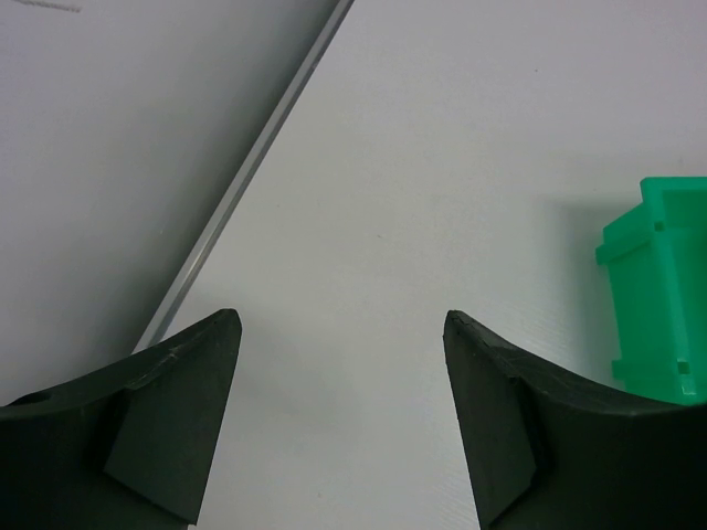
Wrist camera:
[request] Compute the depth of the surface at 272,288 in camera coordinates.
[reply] 36.0 cm
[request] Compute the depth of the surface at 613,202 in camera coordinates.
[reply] 36.2 cm
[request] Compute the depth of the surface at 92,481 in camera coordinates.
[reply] 6.8 cm
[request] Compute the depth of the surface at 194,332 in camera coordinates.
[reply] 11.8 cm
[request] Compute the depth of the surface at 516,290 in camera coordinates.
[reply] 34.7 cm
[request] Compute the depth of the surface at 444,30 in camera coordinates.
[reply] 42.1 cm
